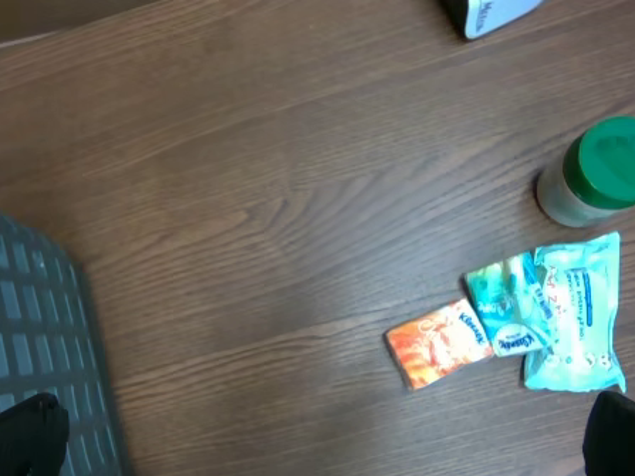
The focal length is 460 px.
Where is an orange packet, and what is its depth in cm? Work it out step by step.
Position in the image: (441, 341)
Edges: (398, 362), (481, 325)
Size in the image = √((481 - 398)² + (362 - 325)²) = 91 px
Actual size ≈ 7.3 cm
Depth = focal length · actual size / size in the image = 460 · 7.3 / 91 = 36.9 cm
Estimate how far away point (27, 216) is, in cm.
46.1
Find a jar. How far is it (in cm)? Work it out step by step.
Position in the image: (611, 171)
Edges: (582, 134), (623, 209)
Size in the image = √((623 - 582)² + (209 - 134)²) = 85 px
Actual size ≈ 6.3 cm
Depth = focal length · actual size / size in the image = 460 · 6.3 / 85 = 34.1 cm
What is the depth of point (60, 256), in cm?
39.0
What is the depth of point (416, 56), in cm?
45.1
